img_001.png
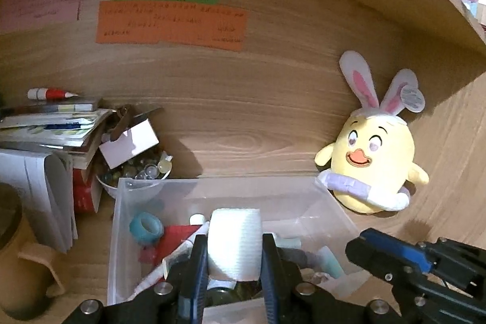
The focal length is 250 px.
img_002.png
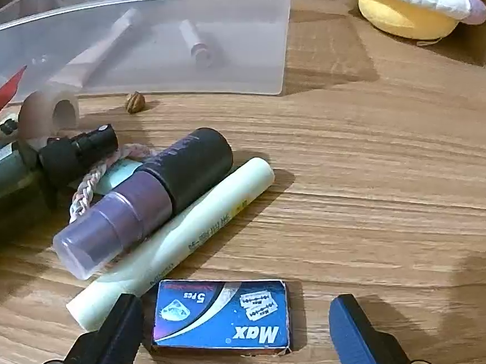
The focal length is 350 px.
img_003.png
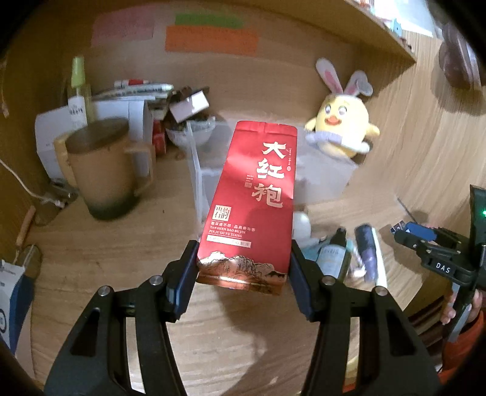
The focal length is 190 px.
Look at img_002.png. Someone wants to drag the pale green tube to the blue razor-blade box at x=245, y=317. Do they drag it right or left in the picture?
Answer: right
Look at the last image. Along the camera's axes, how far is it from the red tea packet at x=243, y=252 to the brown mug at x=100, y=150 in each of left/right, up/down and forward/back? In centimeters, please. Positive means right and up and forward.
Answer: [-14.9, 8.0, 4.4]
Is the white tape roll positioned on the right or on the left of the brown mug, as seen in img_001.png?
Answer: right
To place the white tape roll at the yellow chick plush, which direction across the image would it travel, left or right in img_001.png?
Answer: right
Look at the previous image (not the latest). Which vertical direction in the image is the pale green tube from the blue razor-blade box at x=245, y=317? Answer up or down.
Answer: up
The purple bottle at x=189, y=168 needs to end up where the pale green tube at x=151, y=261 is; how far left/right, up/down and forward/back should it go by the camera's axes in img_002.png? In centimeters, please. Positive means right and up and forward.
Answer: [-1.3, -3.7, -1.3]
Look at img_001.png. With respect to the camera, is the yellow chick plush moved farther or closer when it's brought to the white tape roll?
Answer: closer
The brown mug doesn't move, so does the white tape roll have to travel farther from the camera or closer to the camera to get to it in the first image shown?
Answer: farther
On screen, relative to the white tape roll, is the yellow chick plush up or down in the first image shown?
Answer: up
